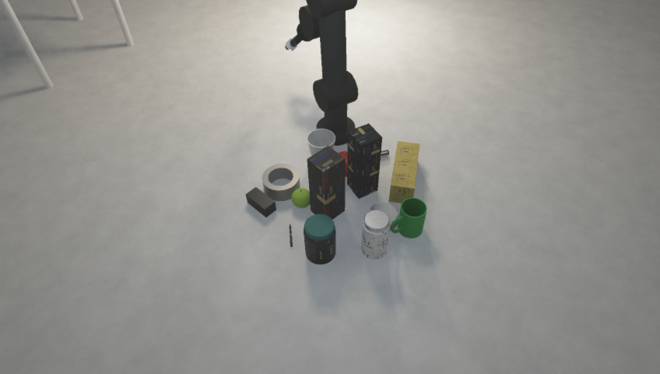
Q1. Give me the range from the camera to the box located at (327, 182).
A. 1.21 metres B. 4.00 metres C. 2.20 metres D. 0.67 metres
A1. A

Q2. What's the distance from my viewpoint to the spot at (324, 248)?
A. 0.30 metres B. 0.47 metres C. 0.75 metres D. 1.19 metres
A2. D

Q3. Checking: how far is the mug located at (409, 223) from the box located at (327, 182)?
A. 0.06 metres B. 0.25 metres C. 0.12 metres
A3. B

Q4. Not the pixel distance, the real one: how far is the spot at (219, 61) from the spot at (324, 248)?
A. 1.09 metres B. 0.75 metres C. 1.59 metres
A4. A

Q5. hey which is further back, the spot at (389, 163) or the mug located at (409, 223)
A. the mug located at (409, 223) B. the spot at (389, 163)
A5. B

Q6. Say how far the spot at (389, 163) is from the spot at (93, 19).
A. 2.62 metres B. 0.62 metres C. 1.62 metres D. 1.00 metres
A6. C

Q7. Depth check: is the spot at (93, 19) in front of the spot at (311, 247) from the camera's point of view?
A. Yes B. No
A7. B

